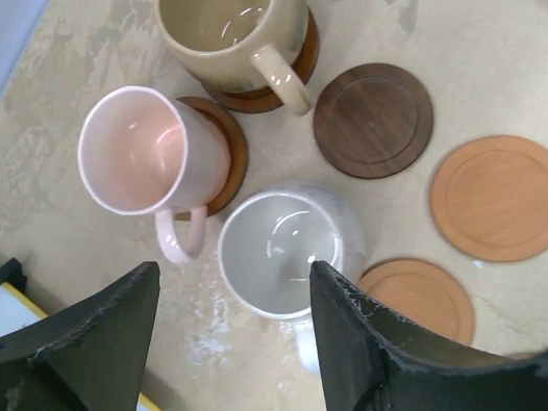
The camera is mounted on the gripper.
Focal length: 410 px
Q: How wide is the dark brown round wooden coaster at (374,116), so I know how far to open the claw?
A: 8.9cm
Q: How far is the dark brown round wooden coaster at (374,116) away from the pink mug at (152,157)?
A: 18.7cm
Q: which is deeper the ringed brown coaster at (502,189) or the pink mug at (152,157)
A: the pink mug
